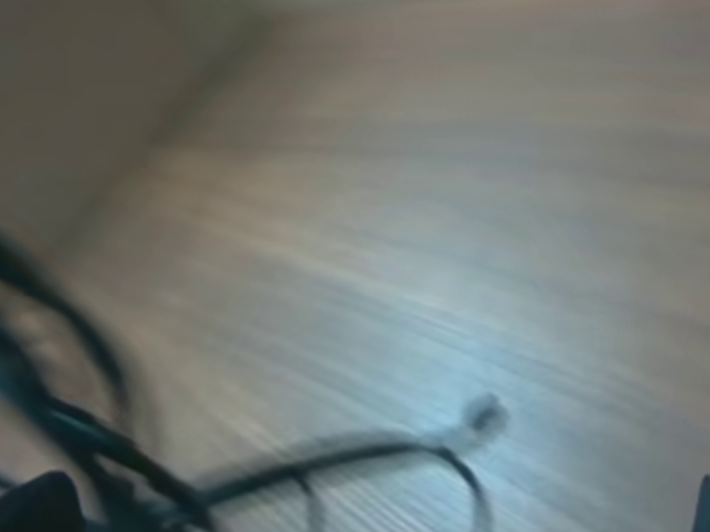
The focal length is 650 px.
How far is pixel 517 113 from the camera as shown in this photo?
1.875ft

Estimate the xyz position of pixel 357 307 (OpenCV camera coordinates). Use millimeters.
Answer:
(3, 34, 537)

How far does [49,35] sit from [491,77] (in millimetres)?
608

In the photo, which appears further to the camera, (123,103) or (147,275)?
(123,103)

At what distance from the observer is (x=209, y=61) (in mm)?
1020

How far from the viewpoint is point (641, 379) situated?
371mm

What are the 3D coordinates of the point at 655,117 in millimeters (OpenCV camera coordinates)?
(230, -114, 483)

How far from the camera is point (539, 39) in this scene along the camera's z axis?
619 mm

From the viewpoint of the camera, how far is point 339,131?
716 millimetres

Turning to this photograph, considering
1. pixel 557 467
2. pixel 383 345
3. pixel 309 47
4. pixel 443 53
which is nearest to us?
pixel 557 467

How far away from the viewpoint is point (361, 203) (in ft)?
2.024

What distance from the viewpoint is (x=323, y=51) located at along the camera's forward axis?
0.849 metres

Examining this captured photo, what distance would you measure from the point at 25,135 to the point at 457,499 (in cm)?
77.3

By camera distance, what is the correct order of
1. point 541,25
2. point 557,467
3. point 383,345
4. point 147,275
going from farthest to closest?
point 147,275, point 541,25, point 383,345, point 557,467

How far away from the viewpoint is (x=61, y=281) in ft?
2.815

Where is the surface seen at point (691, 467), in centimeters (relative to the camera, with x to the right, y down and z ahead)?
(17.7, 10.6, 32.8)

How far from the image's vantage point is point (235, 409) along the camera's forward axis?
1.780 feet

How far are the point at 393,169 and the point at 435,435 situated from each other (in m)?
0.282

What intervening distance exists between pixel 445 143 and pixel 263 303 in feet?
0.737

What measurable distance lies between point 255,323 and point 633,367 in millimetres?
337

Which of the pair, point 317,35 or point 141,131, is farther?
point 141,131

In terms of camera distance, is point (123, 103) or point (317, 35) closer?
point (317, 35)

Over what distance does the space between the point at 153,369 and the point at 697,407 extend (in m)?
0.482
